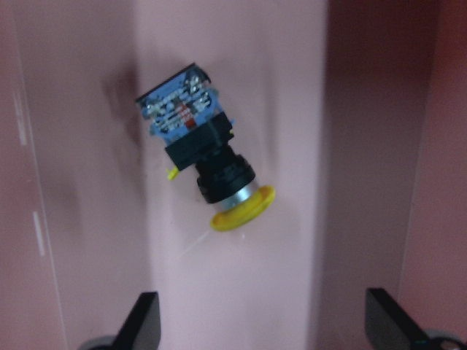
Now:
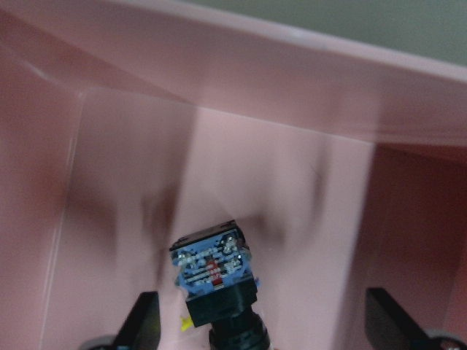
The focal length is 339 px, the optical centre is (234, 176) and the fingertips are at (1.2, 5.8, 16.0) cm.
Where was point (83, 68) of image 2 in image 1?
out of view
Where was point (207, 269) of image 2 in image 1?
[177, 112]
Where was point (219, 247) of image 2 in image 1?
[183, 87]
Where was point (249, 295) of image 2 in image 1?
[224, 131]
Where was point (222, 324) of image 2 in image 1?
[206, 165]
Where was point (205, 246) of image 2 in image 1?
[170, 89]
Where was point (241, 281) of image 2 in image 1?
[213, 117]
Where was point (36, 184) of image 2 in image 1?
out of view
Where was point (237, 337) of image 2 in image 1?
[221, 172]
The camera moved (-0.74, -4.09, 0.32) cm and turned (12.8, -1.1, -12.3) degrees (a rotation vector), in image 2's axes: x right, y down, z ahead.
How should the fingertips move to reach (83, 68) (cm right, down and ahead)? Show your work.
In image 1: out of view, so can't triangulate
Estimated depth ≈ 15.5 cm
Right of the camera = (x - centre x) × depth / focal length = (83 - 234) × 15.5 / 339 = -6.9 cm
Down from the camera = (y - centre y) × depth / focal length = (68 - 176) × 15.5 / 339 = -4.9 cm
Offset = (right, down, depth) - fingertips = (-6.9, -4.9, 15.5) - (1.2, 5.8, 16.0) = (-8.1, -10.7, -0.5) cm
If I closed now, would that point be between the fingertips? no
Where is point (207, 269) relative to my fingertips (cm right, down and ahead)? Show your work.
In image 1: (177, 112)
Lens distortion: small
Without the rotation = (177, 112) rotated by (-12.8, 1.1, 12.3) degrees = (191, 178)
Shift in y = 178 - 269 = -91 px
Pixels from centre = 178 - 176 = 2 px
Depth = (focal length × move down - pixels from centre × move ahead) / shift = (339 × (-4.09) - 2 × 0.32) / (-91) = (-1386.51 - 0.64) / (-91) = -1387.15 / (-91) = 15.2 cm
Right of the camera = (x - centre x) × depth / focal length = (207 - 234) × 15.2 / 339 = -1.2 cm
Down from the camera = (y - centre y) × depth / focal length = (269 - 176) × 15.2 / 339 = 4.2 cm
Offset = (right, down, depth) - fingertips = (-1.2, 4.2, 15.2) - (1.2, 5.8, 16.0) = (-2.4, -1.6, -0.8) cm
If I closed now, would that point be between the fingertips? maybe
